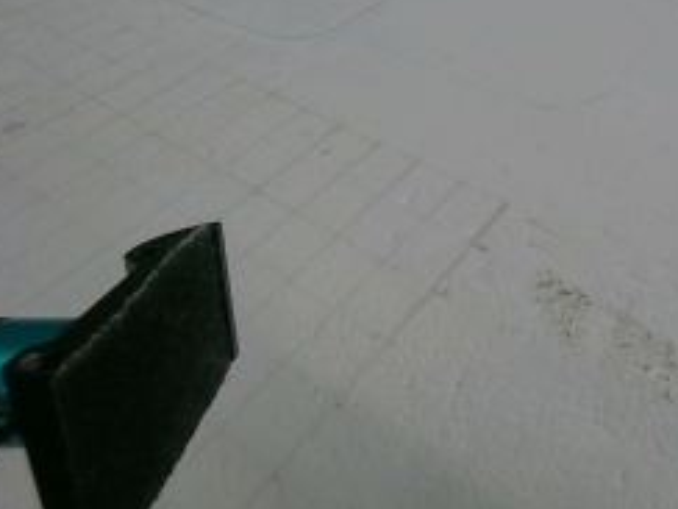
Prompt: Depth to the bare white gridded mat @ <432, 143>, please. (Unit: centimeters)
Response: 23.8 cm.

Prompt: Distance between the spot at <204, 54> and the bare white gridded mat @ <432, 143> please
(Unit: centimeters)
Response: 12.4 cm.

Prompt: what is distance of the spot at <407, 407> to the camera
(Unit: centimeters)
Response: 16.5 cm.

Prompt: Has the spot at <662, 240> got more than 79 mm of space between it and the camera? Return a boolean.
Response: True

